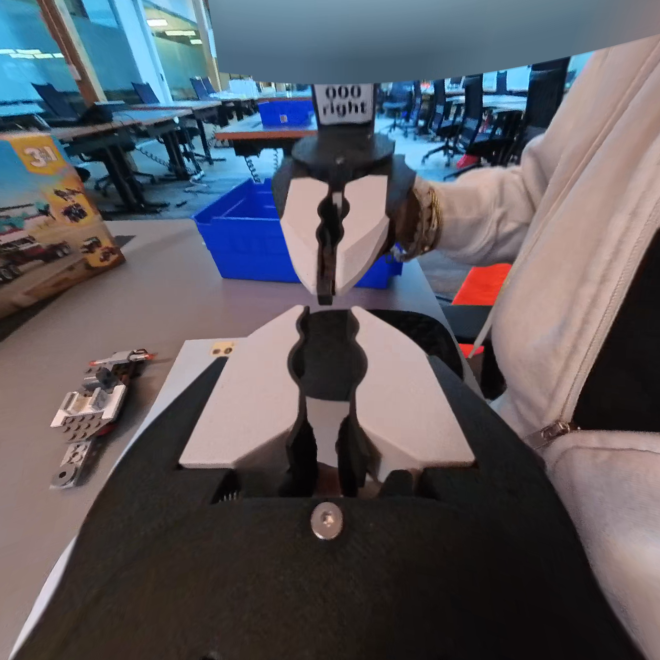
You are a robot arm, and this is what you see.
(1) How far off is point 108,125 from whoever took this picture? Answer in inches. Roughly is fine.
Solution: Estimated at 82 in.
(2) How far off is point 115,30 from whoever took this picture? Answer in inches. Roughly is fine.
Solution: Estimated at 176 in.
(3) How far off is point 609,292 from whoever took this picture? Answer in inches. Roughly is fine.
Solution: Estimated at 5 in.
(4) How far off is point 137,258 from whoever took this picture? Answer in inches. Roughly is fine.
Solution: Estimated at 20 in.
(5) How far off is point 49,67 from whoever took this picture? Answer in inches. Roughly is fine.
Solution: Estimated at 152 in.
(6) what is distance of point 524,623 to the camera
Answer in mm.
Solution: About 39 mm from the camera.
